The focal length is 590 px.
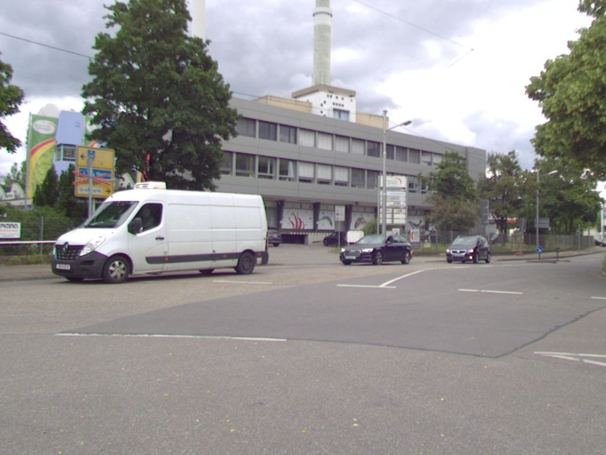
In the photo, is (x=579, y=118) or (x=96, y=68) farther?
(x=96, y=68)

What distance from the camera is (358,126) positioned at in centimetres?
6228

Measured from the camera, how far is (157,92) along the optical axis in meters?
24.4

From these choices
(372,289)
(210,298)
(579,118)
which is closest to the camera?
(210,298)

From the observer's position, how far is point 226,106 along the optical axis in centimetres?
2663

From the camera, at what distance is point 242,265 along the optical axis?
17.7 metres

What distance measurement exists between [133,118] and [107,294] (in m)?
14.5

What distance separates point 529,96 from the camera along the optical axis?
90.6 feet

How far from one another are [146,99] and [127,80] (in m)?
4.59

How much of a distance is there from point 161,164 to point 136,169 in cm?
478

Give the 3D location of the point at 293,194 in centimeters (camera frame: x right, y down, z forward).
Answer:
(-87, -300, 5592)

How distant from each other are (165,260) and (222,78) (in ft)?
40.6

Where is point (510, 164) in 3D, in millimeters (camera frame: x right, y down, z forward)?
(20689, -6141, 57251)

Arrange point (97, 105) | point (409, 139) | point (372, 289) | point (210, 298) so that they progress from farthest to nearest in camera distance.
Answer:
1. point (409, 139)
2. point (97, 105)
3. point (372, 289)
4. point (210, 298)

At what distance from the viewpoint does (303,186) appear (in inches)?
2240

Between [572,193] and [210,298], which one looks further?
[572,193]

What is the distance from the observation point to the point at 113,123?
2482 centimetres

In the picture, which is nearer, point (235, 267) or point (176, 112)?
point (235, 267)

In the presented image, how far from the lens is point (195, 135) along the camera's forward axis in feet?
80.9

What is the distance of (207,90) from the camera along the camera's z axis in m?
25.0

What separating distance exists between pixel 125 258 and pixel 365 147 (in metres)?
50.4

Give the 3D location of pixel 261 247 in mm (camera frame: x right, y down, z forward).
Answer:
(-1259, 576, 18273)

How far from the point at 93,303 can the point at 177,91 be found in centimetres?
1569
